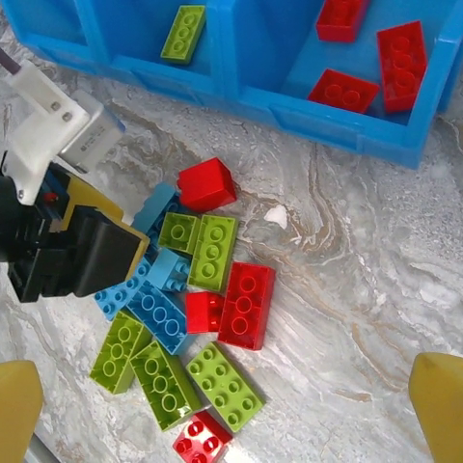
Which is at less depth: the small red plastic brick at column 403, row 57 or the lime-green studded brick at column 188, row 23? small red plastic brick
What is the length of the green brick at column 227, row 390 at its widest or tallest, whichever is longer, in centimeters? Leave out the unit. 6.2
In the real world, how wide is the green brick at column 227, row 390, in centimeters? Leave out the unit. 3.2
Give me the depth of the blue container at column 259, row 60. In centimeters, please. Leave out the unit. 30.1
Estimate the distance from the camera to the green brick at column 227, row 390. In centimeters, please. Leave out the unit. 29.1
